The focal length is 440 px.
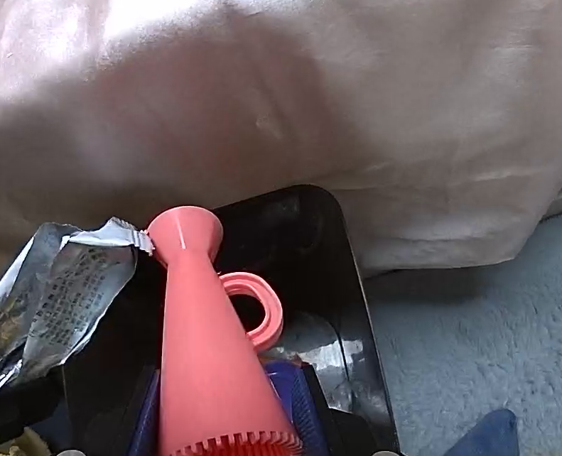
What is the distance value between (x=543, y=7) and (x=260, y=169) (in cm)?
15.3

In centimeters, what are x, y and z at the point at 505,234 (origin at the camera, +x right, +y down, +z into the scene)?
(16.2, 0.1, 28.5)

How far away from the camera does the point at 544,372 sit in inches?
15.34

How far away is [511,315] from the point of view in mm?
419

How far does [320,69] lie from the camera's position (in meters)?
0.15

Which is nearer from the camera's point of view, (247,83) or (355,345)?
(247,83)

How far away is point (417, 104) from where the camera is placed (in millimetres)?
173

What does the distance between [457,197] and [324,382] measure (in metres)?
0.13

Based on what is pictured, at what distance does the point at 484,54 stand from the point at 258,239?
0.518 ft

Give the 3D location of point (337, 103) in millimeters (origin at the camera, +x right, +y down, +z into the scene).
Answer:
(23, -50, 168)

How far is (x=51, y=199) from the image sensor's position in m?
0.18

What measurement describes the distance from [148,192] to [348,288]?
116 millimetres

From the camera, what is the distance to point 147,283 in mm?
256

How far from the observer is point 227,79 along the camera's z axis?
145 millimetres

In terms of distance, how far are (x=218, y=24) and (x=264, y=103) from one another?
0.04 metres

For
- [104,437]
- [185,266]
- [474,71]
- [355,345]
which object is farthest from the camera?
[355,345]

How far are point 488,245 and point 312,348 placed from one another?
164mm

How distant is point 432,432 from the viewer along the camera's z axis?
389 mm

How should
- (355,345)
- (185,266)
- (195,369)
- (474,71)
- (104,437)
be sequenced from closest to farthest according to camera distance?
(104,437)
(195,369)
(185,266)
(474,71)
(355,345)

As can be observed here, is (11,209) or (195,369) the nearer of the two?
(195,369)

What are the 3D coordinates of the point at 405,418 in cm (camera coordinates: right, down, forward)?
(13.1, 18.8, 40.0)

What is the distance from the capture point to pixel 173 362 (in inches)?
4.22

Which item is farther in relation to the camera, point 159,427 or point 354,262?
point 354,262
